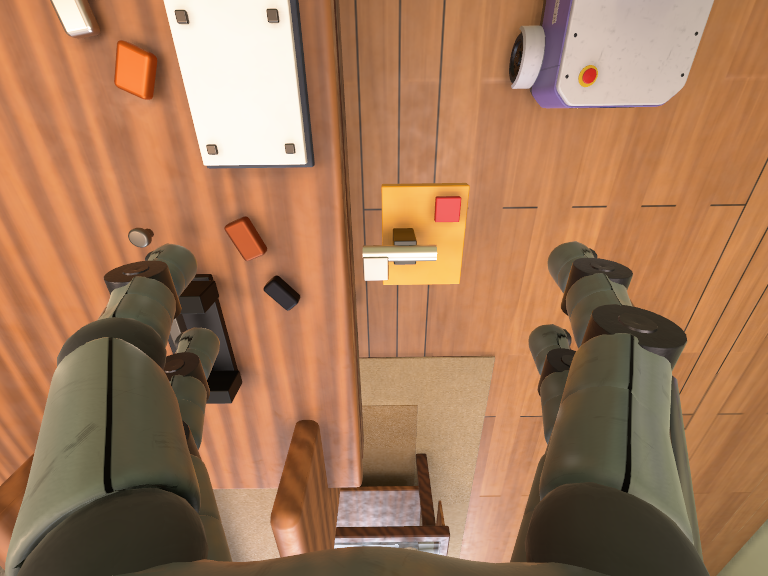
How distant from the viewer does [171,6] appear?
353 mm

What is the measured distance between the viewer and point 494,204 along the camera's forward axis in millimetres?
1252

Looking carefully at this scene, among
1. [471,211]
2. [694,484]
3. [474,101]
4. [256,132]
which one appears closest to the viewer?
[256,132]

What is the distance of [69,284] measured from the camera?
54.1cm

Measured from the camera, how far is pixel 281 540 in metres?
0.536

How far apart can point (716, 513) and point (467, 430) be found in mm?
1901

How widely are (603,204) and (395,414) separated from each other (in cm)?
131.6

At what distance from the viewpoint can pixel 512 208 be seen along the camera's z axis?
125.9 centimetres

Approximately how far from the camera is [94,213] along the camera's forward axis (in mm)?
488

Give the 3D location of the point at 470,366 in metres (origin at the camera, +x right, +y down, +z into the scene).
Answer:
(0.409, 0.372, 1.593)

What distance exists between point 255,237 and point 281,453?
500mm

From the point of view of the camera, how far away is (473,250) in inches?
52.58

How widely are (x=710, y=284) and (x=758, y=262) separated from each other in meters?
0.181

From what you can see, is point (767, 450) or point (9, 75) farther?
point (767, 450)

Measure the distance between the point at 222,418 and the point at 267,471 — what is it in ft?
0.595

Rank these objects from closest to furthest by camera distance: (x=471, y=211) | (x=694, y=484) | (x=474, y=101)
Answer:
(x=474, y=101)
(x=471, y=211)
(x=694, y=484)

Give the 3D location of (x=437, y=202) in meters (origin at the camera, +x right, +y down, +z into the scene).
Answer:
(0.072, -0.114, 0.451)

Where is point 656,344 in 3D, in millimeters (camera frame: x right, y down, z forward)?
(55, 11, 67)

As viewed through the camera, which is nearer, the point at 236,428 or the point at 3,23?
the point at 3,23

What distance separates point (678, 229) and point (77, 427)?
1741 mm

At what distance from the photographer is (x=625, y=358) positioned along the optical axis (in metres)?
0.062

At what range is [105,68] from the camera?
40.7 cm

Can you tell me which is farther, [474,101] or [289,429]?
[474,101]
